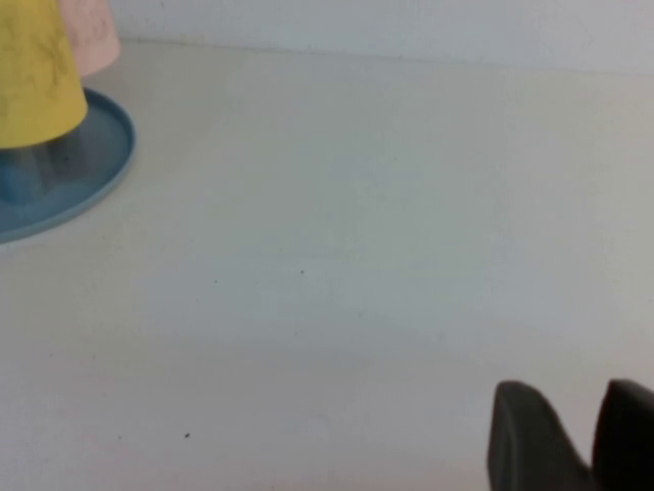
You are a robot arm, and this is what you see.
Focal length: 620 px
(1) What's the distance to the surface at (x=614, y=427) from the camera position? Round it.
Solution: Roughly 4 inches.
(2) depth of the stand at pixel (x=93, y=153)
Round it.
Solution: Roughly 16 inches.
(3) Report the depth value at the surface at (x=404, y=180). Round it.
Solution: Roughly 16 inches.
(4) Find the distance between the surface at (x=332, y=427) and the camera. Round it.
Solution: Roughly 10 inches.
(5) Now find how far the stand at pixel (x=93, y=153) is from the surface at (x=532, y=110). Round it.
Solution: Roughly 12 inches.
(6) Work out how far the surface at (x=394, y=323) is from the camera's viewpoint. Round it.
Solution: Roughly 12 inches.
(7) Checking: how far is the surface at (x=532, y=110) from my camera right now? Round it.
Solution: Roughly 18 inches.
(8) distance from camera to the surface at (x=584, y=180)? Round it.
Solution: Roughly 16 inches.
